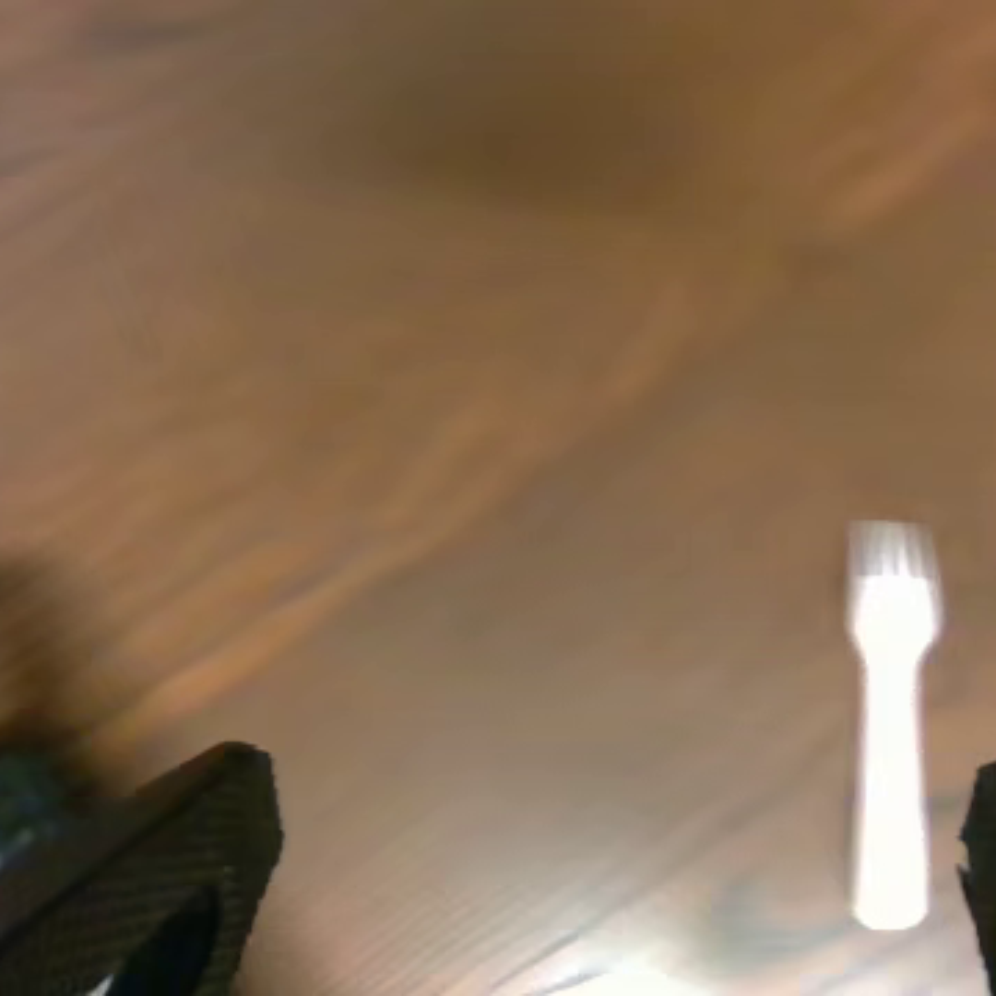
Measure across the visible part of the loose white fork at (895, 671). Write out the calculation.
Actual size ≈ 16.1 cm
Edges: (895, 521), (895, 930)
Size in the image = 930 - 521 = 409 px
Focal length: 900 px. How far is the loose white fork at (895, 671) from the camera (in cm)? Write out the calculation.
Distance = focal length · actual size / size in the image = 900 · 16.1 / 409 = 35.4 cm
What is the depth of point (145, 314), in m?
0.378
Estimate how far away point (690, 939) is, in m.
0.352
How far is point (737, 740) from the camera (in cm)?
35.8
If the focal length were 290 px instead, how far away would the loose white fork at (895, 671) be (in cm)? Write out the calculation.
Distance = focal length · actual size / size in the image = 290 · 16.1 / 409 = 11.4 cm
